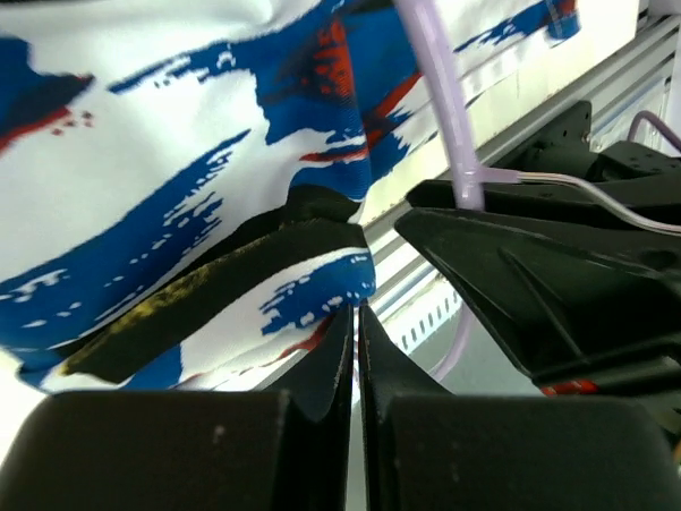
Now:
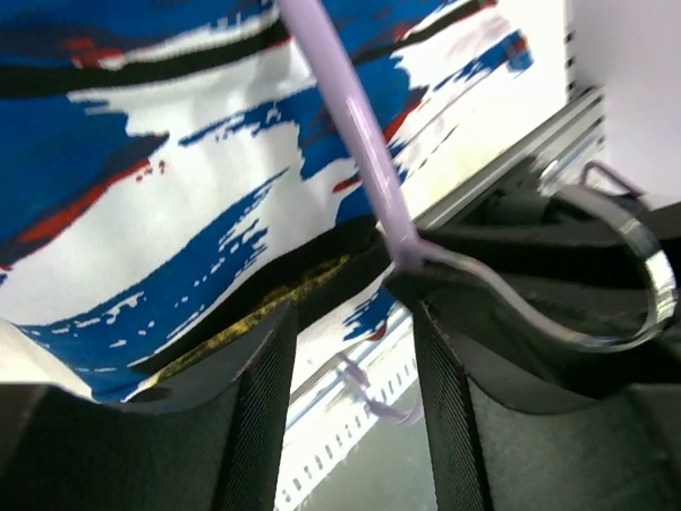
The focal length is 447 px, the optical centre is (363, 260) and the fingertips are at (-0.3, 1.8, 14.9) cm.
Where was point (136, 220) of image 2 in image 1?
[55, 184]
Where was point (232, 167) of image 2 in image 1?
[178, 122]
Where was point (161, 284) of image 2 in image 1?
[88, 261]
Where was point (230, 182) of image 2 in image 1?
[175, 142]
